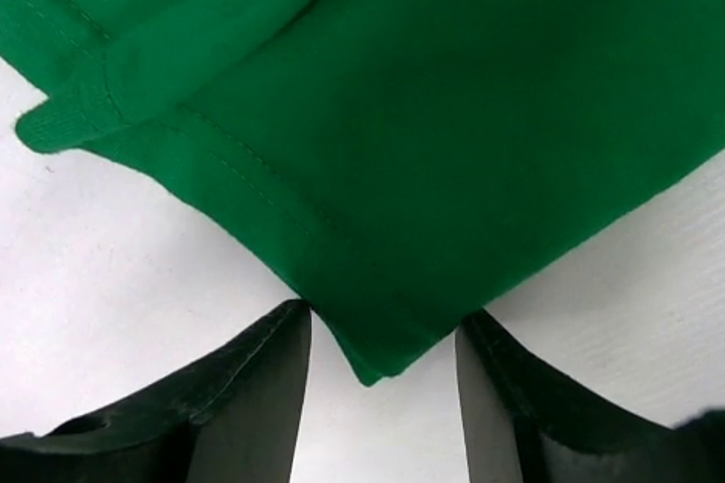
> Determine the axial distance between the fingertips and the green cloth at (412, 74). Give it in cm. Number only.
1.7
> Give the lateral move that would center the gripper on the green cloth at (412, 74). Give it in cm. Number only. Positive means right.
0.7
